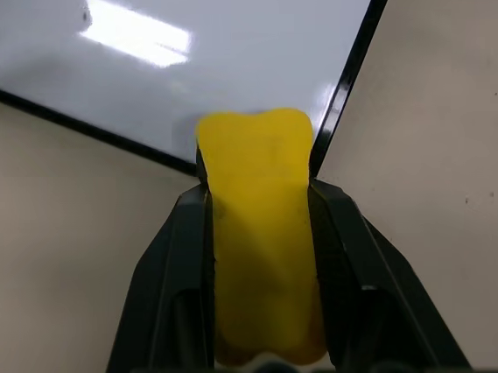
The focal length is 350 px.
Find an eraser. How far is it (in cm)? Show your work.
Pixel: (259, 215)
Opposite edges: (253, 114), (269, 352)
Size in the image = √((269 − 253)² + (352 − 114)²) = 239 px
Real size ≈ 6.1 cm
Distance = focal length × real size ÷ size in the image = 350 × 6.1 ÷ 239 = 8.9 cm
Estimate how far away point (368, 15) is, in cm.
10.2
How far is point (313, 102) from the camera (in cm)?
10.6
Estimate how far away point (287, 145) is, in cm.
9.5
